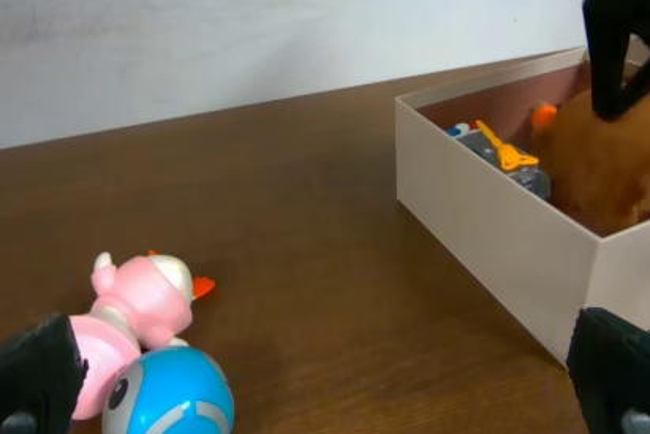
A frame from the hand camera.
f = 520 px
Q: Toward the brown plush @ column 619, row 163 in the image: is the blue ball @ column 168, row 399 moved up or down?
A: up
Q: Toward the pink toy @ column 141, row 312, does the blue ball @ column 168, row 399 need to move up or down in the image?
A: up
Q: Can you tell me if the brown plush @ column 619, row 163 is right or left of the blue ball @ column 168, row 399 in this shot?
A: right
